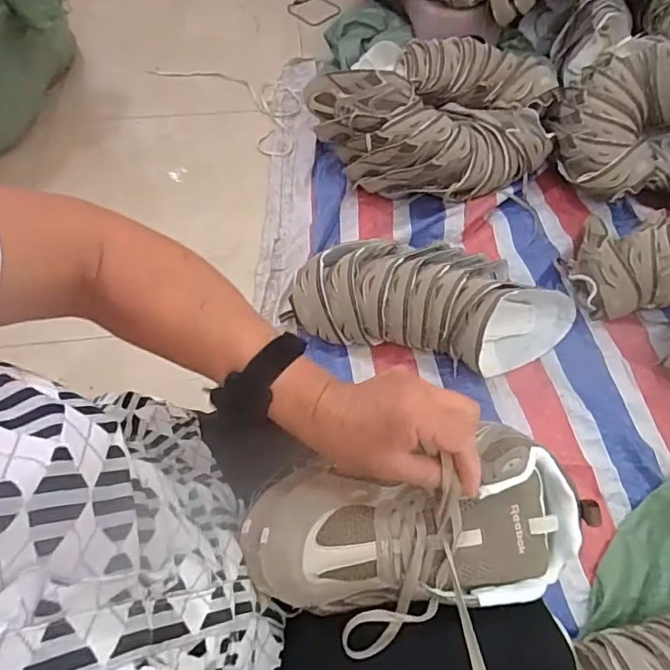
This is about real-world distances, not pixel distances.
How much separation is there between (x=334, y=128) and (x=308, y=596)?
2.922ft

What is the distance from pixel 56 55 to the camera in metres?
1.235

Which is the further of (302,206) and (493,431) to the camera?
(302,206)

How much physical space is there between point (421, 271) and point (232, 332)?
529 millimetres

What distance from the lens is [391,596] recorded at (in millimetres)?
399

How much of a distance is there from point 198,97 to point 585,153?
3.121 feet

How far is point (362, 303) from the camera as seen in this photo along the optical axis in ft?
2.761

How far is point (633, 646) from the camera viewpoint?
1.989 feet

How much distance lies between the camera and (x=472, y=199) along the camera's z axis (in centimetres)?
103.8

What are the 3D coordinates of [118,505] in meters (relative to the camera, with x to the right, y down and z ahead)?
(-0.104, 0.082, 0.267)

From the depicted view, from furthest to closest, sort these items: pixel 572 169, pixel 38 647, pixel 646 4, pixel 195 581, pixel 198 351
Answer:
pixel 646 4, pixel 572 169, pixel 198 351, pixel 195 581, pixel 38 647

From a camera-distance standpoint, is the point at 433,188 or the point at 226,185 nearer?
the point at 433,188

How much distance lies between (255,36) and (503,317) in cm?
125.8

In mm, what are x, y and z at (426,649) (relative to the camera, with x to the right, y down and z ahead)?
(96, 316, 530)

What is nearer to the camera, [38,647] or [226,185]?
[38,647]

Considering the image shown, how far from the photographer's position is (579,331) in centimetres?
91.1

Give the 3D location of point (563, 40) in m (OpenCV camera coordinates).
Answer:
(0.604, -0.780, 1.202)

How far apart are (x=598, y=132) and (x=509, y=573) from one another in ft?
3.025

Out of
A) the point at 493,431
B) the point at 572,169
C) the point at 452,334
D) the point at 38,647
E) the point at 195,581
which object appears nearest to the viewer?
the point at 38,647

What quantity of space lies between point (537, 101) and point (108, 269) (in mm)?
1022

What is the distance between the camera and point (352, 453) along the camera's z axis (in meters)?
0.345

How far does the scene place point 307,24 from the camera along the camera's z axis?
4.731 feet

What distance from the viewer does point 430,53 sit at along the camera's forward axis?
1.013m
